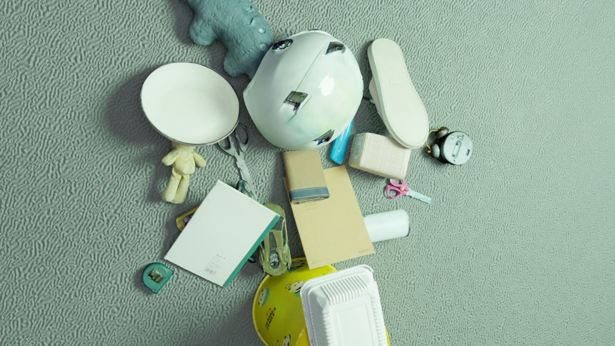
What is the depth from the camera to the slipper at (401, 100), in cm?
99.6
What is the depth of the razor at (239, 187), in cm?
91.2
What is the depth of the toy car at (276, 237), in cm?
94.3
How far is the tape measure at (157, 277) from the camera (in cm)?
89.9
